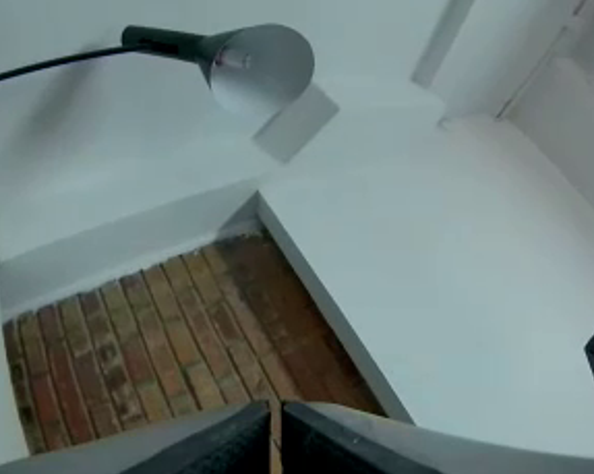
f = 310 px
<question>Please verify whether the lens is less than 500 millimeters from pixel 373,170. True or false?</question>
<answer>False</answer>
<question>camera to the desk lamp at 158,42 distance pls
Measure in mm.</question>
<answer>It's roughly 402 millimeters from the lens.</answer>
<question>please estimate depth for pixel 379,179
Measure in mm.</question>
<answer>Estimated at 961 millimeters.</answer>
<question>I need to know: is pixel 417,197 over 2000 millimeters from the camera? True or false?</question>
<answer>False</answer>
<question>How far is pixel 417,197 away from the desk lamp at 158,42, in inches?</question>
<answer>That's roughly 32.5 inches.</answer>
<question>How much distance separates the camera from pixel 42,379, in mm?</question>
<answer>Maybe 518 millimeters.</answer>
